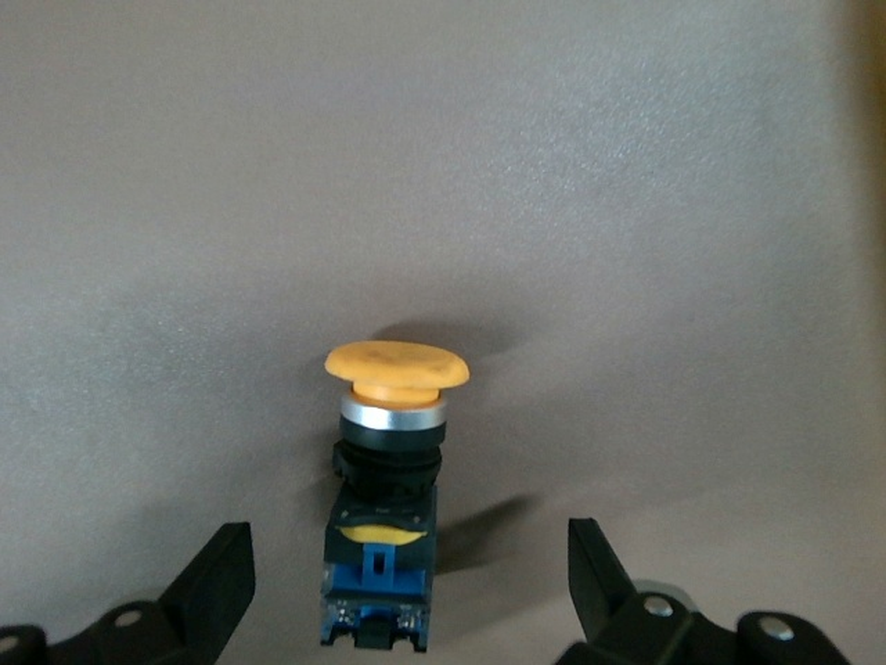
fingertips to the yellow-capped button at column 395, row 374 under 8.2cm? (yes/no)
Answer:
Yes
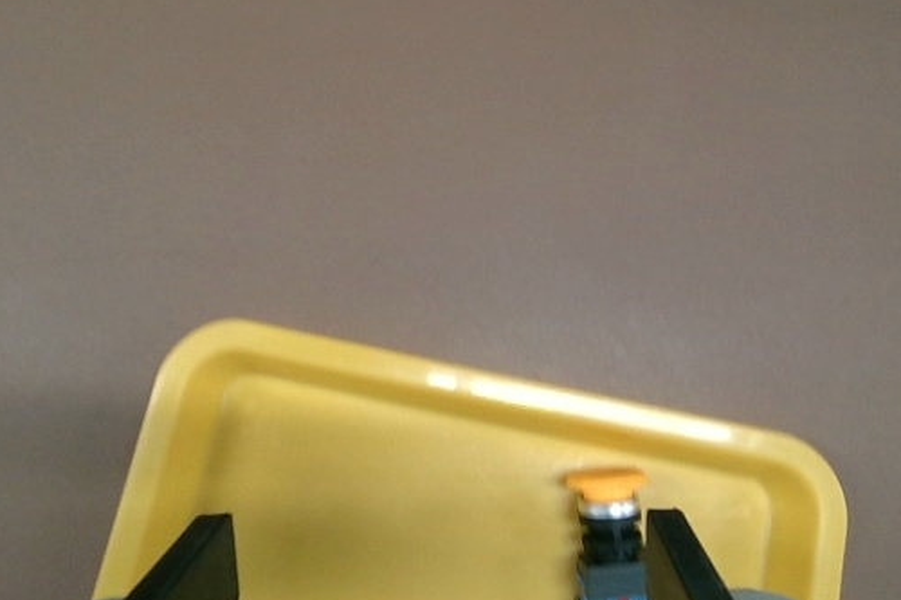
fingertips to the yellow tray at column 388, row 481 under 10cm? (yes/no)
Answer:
No
